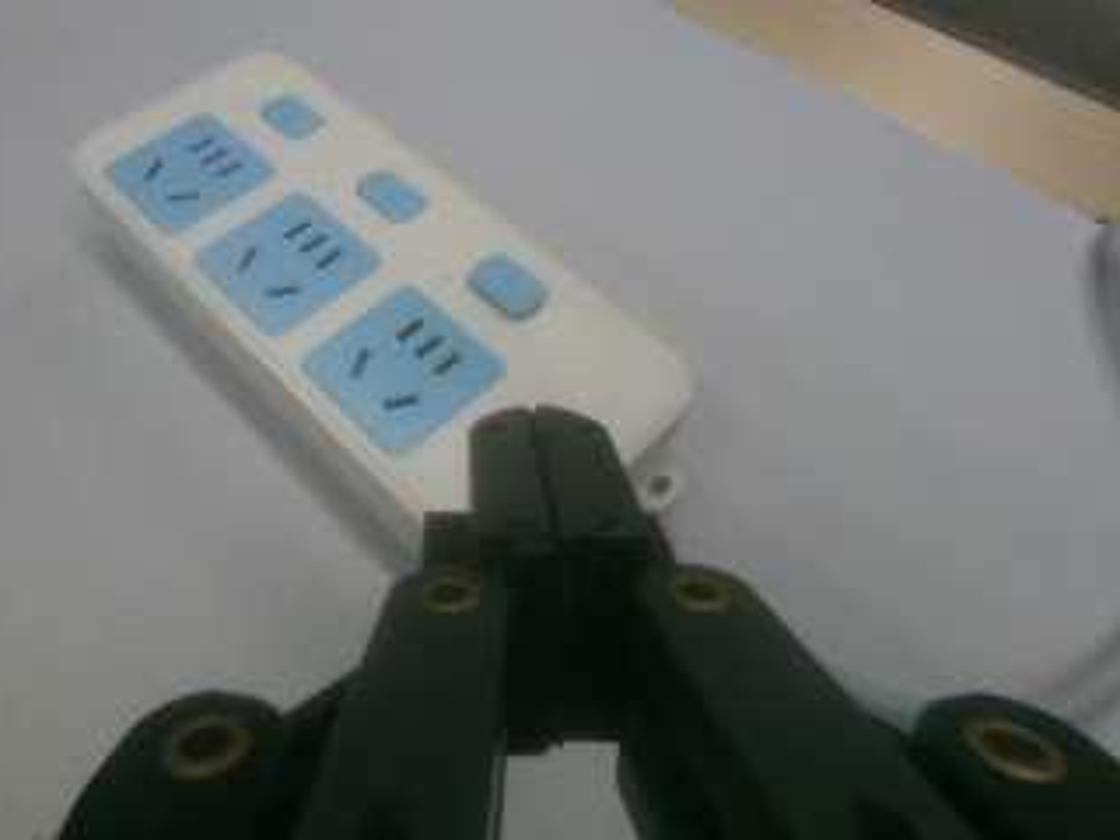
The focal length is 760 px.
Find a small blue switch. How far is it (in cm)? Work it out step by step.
Location: (505, 281)
Edges: (483, 261), (533, 311)
Span in the image = √((533 - 483)² + (311 - 261)²) = 71 px
Actual span ≈ 1.8 cm
Distance = focal length · actual span / span in the image = 760 · 1.8 / 71 = 19.3 cm
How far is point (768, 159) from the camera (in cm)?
25.0
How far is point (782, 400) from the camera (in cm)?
20.5
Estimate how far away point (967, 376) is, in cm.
21.0
